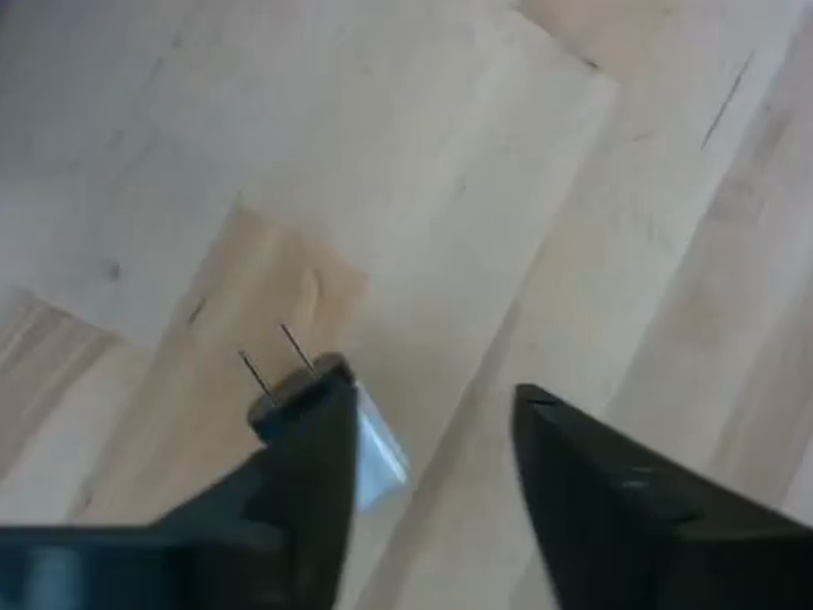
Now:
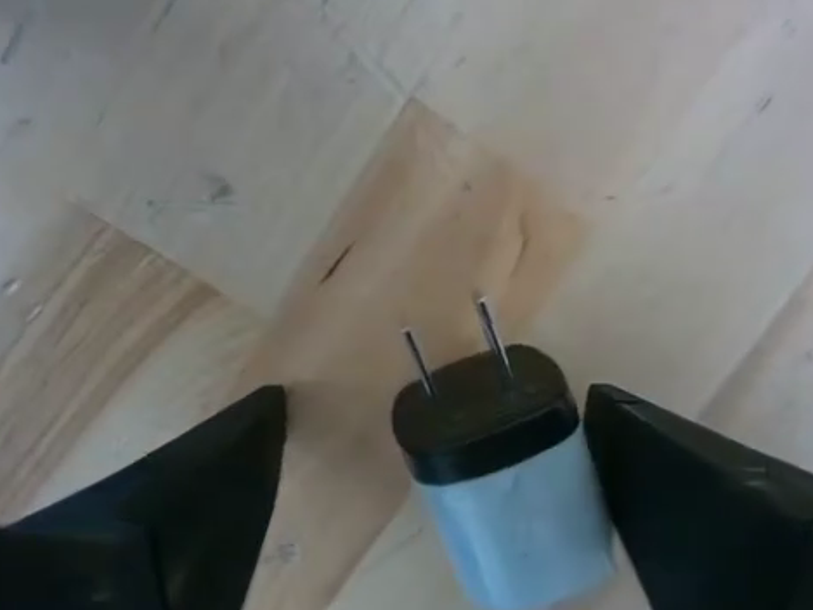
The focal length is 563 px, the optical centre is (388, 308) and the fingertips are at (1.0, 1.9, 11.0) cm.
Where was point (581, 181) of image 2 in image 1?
[355, 245]
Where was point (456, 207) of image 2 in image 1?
[274, 268]
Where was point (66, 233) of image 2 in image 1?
[10, 308]
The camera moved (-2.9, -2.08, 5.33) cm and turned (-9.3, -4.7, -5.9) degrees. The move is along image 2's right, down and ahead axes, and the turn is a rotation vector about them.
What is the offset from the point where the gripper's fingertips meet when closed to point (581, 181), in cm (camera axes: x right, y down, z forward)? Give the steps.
In image 1: (355, 245)
Lens distortion: small
Corrected for the turn = (355, 245) rotated by (9.3, 4.7, 5.9) degrees = (413, 149)
Disparity in x = 413 - 581 = -168 px
Pixels from centre = 413 - 388 = 25 px
Depth = (focal length · move right - pixels from centre · move ahead) / disparity = (563 · (-2.9) - 25 · 5.33) / (-168) = (-1632.7 - 133.25) / (-168) = -1765.95 / (-168) = 10.5 cm
Right of the camera = (x - centre x) · depth / focal length = (581 - 388) · 10.5 / 563 = 3.6 cm
Down from the camera = (y - centre y) · depth / focal length = (181 - 308) · 10.5 / 563 = -2.4 cm
From the fingertips = (right, down, depth) - fingertips = (3.6, -2.4, 10.5) - (1.0, 1.9, 11.0) = (2.6, -4.3, -0.5) cm
Is that point where the fingertips would close? no
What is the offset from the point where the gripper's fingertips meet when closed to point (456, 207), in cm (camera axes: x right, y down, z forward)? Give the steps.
In image 1: (274, 268)
Lens distortion: small
Corrected for the turn = (274, 268) rotated by (9.3, 4.7, 5.9) degrees = (329, 166)
Disparity in x = 329 - 456 = -127 px
Pixels from centre = 329 - 388 = -59 px
Depth = (focal length · move right - pixels from centre · move ahead) / disparity = (563 · (-2.9) - (-59) · 5.33) / (-127) = (-1632.7 - (-314.47)) / (-127) = -1318.23 / (-127) = 10.4 cm
Right of the camera = (x - centre x) · depth / focal length = (456 - 388) · 10.4 / 563 = 1.3 cm
Down from the camera = (y - centre y) · depth / focal length = (207 - 308) · 10.4 / 563 = -1.9 cm
From the fingertips = (right, down, depth) - fingertips = (1.3, -1.9, 10.4) - (1.0, 1.9, 11.0) = (0.3, -3.8, -0.6) cm
Is that point where the fingertips would close? no
